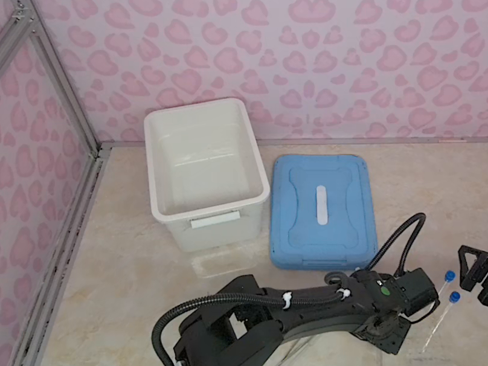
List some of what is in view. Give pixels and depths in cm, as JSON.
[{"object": "white plastic storage bin", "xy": [206, 178], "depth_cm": 115.8}, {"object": "blue plastic bin lid", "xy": [321, 205], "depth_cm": 107.9}]
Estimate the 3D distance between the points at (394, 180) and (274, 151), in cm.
32.4
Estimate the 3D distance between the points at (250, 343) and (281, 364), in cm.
40.3
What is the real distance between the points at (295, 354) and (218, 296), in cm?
40.0
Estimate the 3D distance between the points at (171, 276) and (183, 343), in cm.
45.8
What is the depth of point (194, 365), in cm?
51.7
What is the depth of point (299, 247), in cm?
100.8
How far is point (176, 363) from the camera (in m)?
0.558
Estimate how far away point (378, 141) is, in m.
1.250
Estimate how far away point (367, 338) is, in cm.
79.8
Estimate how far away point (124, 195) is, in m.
1.126
